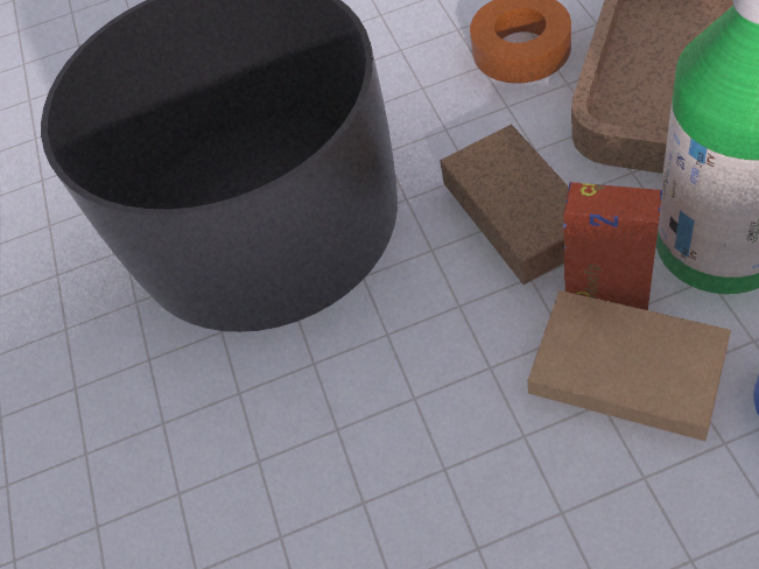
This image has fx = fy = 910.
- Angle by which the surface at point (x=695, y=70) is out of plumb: 31°
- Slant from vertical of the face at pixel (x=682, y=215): 0°
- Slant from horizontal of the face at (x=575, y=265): 90°
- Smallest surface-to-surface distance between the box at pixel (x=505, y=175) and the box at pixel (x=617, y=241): 7 mm
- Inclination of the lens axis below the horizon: 54°
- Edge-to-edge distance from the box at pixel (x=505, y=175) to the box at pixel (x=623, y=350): 20 mm
